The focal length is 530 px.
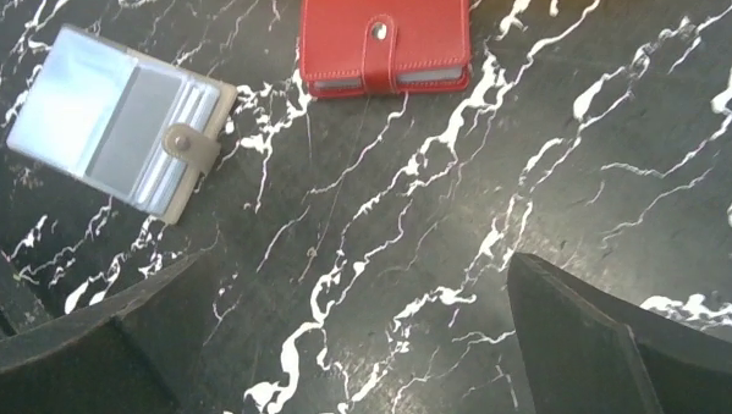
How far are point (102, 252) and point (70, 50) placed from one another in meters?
0.149

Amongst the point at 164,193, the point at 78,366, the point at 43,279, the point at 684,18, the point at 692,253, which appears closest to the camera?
the point at 78,366

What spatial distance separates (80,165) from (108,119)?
0.038 meters

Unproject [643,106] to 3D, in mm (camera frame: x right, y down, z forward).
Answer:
(158, -57, 299)

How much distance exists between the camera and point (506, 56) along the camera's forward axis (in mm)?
325

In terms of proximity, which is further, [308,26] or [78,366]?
[308,26]

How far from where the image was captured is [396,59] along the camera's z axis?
311mm

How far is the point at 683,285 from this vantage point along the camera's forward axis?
277mm

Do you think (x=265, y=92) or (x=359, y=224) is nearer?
(x=359, y=224)

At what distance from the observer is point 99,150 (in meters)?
0.367

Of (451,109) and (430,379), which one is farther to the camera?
(451,109)

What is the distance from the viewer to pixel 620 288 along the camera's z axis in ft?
0.935

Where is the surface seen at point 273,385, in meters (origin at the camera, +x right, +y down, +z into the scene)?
(-0.057, 0.109, 0.324)

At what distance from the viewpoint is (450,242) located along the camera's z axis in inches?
12.31

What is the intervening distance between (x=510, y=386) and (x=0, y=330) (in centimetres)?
36.0

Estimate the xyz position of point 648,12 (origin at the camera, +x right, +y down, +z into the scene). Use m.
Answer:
(0.167, -0.115, 0.308)

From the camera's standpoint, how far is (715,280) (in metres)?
0.274

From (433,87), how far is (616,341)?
26.2 cm

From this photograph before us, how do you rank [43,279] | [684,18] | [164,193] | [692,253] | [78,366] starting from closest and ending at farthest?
[78,366] → [692,253] → [684,18] → [164,193] → [43,279]

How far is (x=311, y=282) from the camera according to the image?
330 millimetres

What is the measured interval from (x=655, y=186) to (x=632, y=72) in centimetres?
6.8

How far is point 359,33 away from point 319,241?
0.130 m

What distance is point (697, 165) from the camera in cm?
28.6
